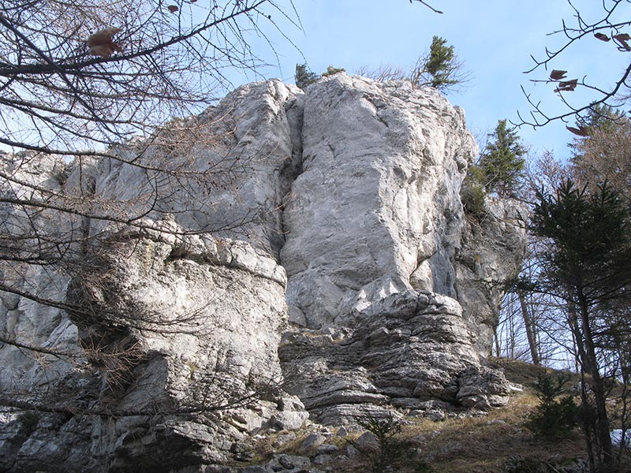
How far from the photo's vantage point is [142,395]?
8359mm

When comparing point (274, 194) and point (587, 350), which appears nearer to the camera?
point (587, 350)

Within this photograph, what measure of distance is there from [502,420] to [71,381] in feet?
21.2

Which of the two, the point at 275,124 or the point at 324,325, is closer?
the point at 324,325

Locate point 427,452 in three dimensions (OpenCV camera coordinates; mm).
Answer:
(1390, 2668, 7910)

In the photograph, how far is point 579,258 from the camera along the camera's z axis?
791 centimetres

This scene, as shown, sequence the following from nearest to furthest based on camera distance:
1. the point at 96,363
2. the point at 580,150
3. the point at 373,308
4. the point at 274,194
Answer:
1. the point at 96,363
2. the point at 373,308
3. the point at 274,194
4. the point at 580,150

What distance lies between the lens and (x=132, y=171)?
16516mm

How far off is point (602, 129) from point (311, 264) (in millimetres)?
12227

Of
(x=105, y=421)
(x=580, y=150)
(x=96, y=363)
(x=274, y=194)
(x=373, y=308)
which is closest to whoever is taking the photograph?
(x=96, y=363)

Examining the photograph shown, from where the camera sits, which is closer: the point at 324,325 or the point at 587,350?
the point at 587,350

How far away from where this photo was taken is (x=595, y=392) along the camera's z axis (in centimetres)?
723

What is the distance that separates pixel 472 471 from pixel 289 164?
1082 centimetres

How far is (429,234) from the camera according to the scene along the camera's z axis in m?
15.8

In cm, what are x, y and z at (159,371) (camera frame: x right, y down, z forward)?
(-205, 178, 844)

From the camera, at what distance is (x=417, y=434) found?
8719 mm

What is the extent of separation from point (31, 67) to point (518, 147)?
24.5 meters

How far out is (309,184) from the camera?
15.8m

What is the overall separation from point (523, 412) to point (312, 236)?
21.4ft

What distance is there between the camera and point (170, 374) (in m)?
8.33

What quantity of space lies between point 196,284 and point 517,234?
13639mm

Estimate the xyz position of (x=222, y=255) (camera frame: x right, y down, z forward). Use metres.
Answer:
(-1.50, 0.31, 10.27)

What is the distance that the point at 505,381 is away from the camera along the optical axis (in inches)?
432
